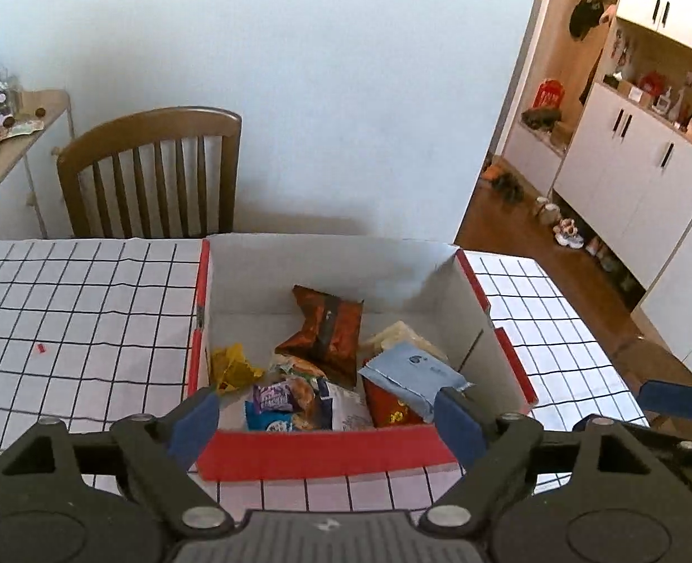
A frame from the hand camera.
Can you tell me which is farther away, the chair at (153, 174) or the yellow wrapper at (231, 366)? The chair.
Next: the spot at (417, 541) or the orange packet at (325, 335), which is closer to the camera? The spot at (417, 541).
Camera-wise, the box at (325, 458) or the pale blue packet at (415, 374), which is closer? The box.
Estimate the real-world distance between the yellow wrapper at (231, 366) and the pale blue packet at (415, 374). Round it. 17cm.
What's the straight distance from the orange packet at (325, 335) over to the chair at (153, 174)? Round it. 75cm.
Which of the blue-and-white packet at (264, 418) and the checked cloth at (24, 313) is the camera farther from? The checked cloth.
